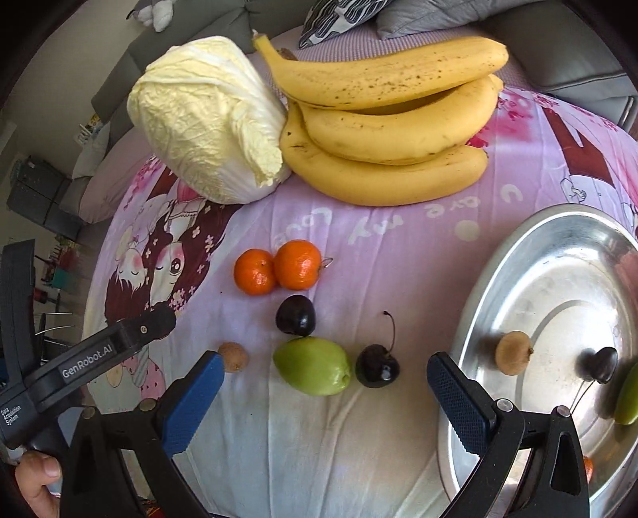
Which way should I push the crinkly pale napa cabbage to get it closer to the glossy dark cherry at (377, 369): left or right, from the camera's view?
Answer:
right
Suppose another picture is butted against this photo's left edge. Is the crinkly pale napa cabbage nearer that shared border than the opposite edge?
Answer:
yes
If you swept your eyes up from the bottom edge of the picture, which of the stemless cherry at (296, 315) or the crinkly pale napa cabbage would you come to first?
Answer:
the stemless cherry
